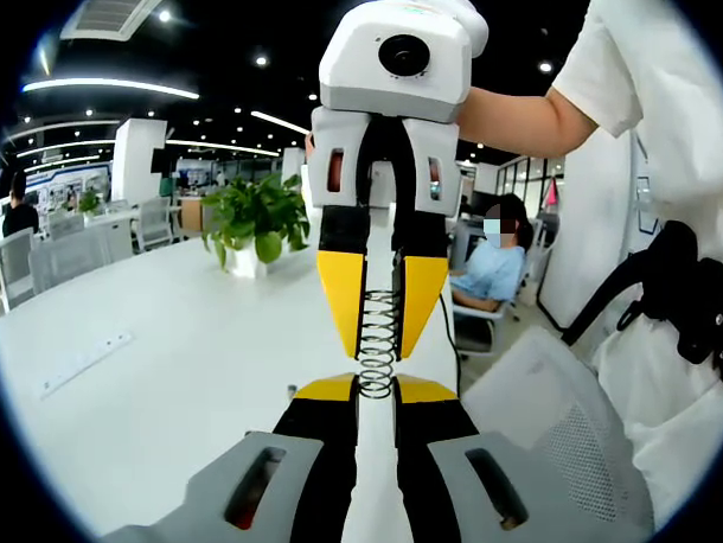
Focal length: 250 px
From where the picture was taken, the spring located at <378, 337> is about 110 mm away.
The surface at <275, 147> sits 5438 mm from the camera.
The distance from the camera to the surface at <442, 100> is 99 mm.
